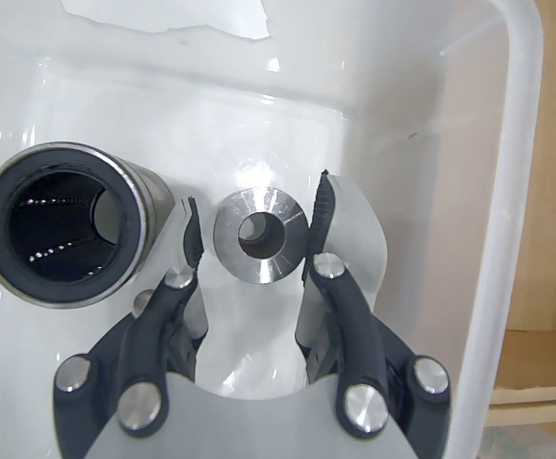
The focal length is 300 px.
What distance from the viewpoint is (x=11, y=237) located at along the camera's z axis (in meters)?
0.087

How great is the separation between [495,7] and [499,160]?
0.144 feet

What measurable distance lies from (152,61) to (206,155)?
0.055m

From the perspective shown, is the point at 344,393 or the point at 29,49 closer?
the point at 344,393

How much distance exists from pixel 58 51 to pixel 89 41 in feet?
0.080

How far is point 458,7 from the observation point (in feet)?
0.270

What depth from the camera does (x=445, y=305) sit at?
9.7 cm

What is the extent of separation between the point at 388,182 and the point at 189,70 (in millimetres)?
114

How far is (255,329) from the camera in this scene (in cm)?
17.6

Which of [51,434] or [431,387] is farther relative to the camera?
[51,434]

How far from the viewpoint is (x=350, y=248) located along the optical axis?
0.100 metres

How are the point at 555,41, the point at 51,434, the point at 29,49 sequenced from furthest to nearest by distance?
the point at 555,41 > the point at 51,434 > the point at 29,49

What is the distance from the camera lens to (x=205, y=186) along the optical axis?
0.162 meters

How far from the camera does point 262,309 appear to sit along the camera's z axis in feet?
0.575

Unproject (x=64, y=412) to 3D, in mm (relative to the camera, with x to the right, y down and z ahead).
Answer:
(-46, 39, 64)

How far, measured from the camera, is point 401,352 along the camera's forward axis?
0.080 metres

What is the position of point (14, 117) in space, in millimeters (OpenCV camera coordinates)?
(-135, -56, 138)
